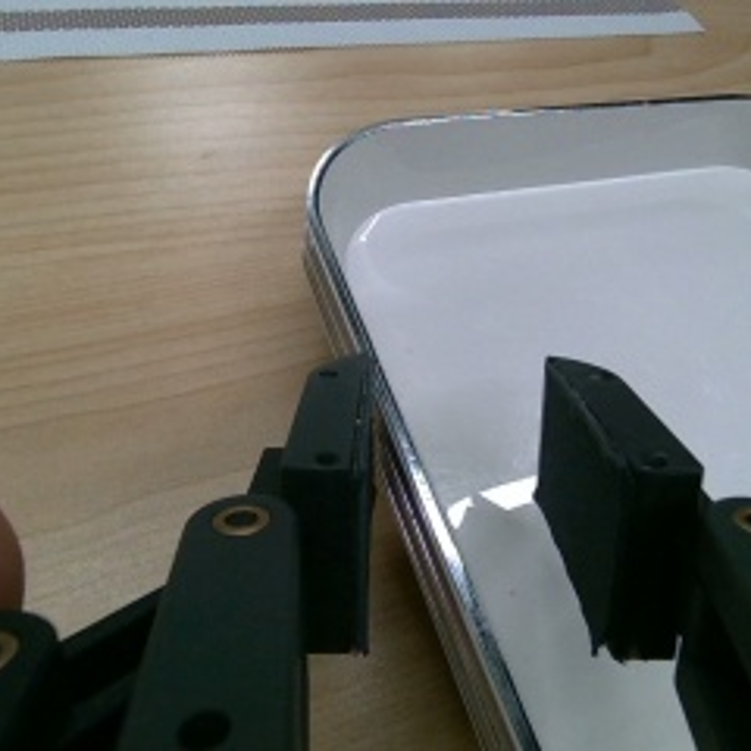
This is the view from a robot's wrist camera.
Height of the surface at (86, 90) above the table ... 0.000 metres
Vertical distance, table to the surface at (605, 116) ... 0.031 metres
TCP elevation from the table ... 0.026 metres
